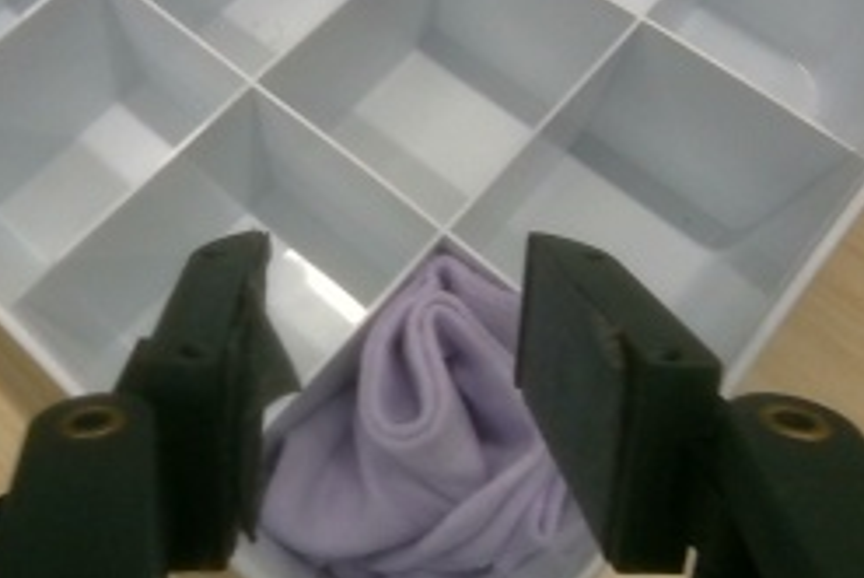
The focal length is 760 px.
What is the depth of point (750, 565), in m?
0.062
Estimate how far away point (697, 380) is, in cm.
6.8
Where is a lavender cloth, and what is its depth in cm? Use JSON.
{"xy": [414, 499], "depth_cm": 15.5}
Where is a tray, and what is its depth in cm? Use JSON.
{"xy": [393, 40], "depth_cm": 24.1}
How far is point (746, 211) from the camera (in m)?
0.215
